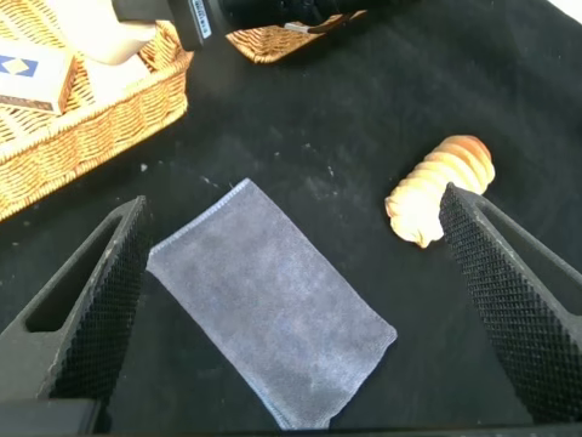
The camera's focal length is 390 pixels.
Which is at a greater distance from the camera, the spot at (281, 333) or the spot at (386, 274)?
the spot at (386, 274)
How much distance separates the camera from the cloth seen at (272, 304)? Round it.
30 cm
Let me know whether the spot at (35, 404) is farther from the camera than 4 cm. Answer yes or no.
yes
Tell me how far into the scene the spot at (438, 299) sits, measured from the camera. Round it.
35 cm
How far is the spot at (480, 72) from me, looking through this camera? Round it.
53 cm
